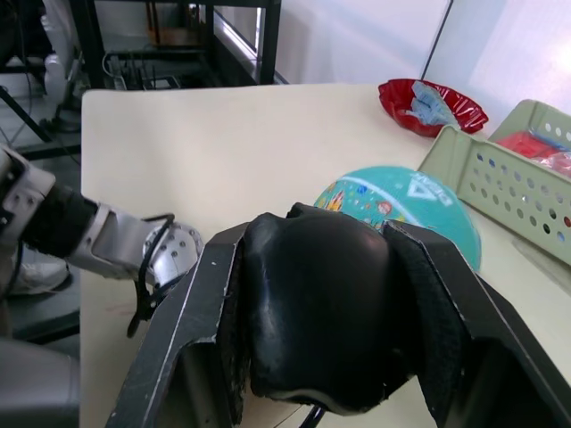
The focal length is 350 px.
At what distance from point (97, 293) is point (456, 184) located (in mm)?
493

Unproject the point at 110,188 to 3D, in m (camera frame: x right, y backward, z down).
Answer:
(-0.249, -0.492, -0.028)

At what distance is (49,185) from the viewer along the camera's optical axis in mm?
286

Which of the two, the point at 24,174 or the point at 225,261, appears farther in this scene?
the point at 24,174

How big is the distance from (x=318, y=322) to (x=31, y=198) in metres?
0.29

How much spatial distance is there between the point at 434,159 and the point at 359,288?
52.4cm

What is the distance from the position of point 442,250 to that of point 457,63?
3.149ft

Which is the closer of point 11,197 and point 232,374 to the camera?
point 232,374

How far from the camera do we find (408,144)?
674mm

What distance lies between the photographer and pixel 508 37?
74.4 centimetres

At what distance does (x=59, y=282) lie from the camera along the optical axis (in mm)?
1121

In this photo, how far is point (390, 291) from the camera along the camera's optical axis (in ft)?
0.24

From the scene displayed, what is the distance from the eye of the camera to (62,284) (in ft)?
3.70

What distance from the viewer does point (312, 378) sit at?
0.06 metres

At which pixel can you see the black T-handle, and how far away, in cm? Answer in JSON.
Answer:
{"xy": [316, 308], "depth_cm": 6.7}

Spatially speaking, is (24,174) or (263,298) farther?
(24,174)

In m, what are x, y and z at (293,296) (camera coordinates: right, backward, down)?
(0.001, -0.068, 0.017)

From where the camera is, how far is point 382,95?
2.413 ft
